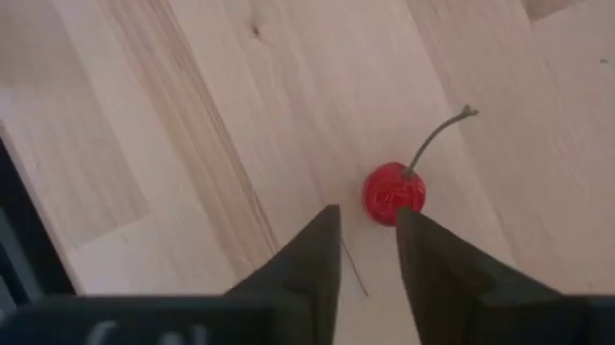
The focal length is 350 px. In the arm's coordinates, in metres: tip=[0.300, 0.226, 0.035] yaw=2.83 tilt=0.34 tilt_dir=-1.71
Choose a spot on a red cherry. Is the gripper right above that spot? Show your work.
Red cherry: at (392, 189)
Spot straight below the gripper: (373, 203)
Gap right in the image ≈ 0.008 m
Gap up in the image ≈ 0.007 m
Image right, in the arm's axes = (cos(yaw), sin(yaw)) = (cos(2.83), sin(2.83)) = (-0.952, 0.307)
Image up, in the arm's axes = (-sin(yaw), cos(yaw)) = (-0.307, -0.952)
Move = gap right * image right + gap up * image up = 0.008 * (-0.952, 0.307) + 0.007 * (-0.307, -0.952) = (-0.010, -0.004) m
New position = tip + move = (0.300, 0.226) + (-0.010, -0.004) = (0.290, 0.222) m
Length of the move = sqrt((-0.010)^2 + (-0.004)^2) = 0.011 m
Lined up (within 0.02 m)? 0.011 < 0.02, so yes
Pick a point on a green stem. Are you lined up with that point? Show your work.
Green stem: at (469, 111)
Spot straight below the gripper: (373, 203)
Gap right in the image ≈ 0.042 m
Gap up in the image ≈ 0.041 m
Image right, in the arm's axes = (cos(yaw), sin(yaw)) = (cos(2.83), sin(2.83)) = (-0.952, 0.307)
Image up, in the arm's axes = (-sin(yaw), cos(yaw)) = (-0.307, -0.952)
Move = gap right * image right + gap up * image up = 0.042 * (-0.952, 0.307) + 0.041 * (-0.307, -0.952) = (-0.053, -0.026) m
New position = tip + move = (0.300, 0.226) + (-0.053, -0.026) = (0.247, 0.200) m
Length of the move = sqrt((-0.053)^2 + (-0.026)^2) = 0.059 m
Lined up (within 0.02 m)? 0.059 >= 0.02, so no
